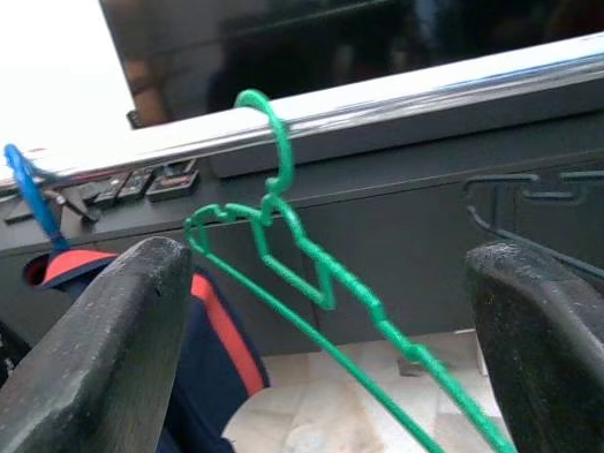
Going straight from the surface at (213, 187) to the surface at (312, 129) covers 69.8 cm.
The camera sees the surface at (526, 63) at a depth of 22.9 cm.
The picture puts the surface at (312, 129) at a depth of 24.7 cm.
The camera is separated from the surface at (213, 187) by 92.1 cm.
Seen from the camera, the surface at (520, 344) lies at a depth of 7.8 cm.
